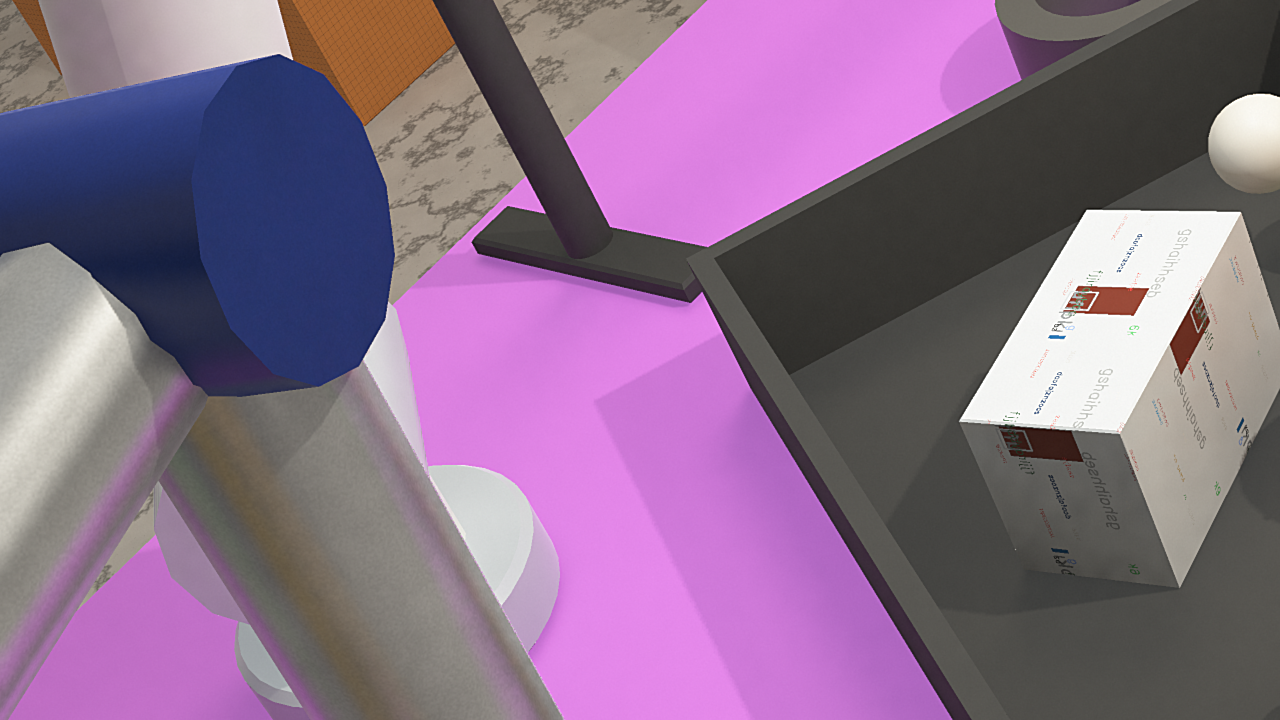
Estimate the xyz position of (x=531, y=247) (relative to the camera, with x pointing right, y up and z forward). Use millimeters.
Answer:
(-55, 57, 1222)

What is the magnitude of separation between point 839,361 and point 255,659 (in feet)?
0.923

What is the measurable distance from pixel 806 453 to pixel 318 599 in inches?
17.11

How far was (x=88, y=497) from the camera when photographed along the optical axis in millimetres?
429

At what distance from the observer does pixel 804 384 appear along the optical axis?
3.471 ft

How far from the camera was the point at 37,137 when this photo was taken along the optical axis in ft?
1.482

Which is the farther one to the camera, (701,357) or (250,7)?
(701,357)

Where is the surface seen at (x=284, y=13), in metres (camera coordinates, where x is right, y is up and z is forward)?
(-0.501, 0.488, 3.414)

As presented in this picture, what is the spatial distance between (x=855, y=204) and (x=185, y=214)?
63.3cm

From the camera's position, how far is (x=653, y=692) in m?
0.950

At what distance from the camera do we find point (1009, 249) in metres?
1.066

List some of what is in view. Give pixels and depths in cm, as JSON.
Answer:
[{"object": "box", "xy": [1129, 395], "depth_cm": 84.3}]

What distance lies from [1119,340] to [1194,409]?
39mm

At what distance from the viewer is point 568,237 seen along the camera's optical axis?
1187 mm

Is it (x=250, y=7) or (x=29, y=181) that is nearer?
(x=29, y=181)

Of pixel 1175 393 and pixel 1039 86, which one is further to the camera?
pixel 1039 86

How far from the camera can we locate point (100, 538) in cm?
43.4

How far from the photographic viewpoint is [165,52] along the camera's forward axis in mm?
837
